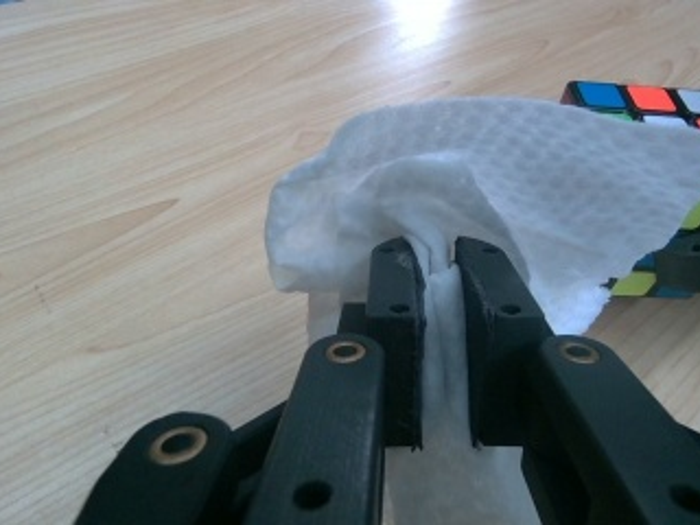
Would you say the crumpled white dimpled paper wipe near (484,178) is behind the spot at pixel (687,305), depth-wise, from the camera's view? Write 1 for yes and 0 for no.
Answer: 0
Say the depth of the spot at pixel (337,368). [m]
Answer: 0.068 metres
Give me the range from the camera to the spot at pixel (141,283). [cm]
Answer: 19.5 centimetres
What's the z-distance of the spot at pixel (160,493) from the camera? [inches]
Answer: 2.0 inches
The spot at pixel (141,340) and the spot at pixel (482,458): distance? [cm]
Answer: 14.1 centimetres
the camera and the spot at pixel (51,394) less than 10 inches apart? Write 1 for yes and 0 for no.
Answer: 1
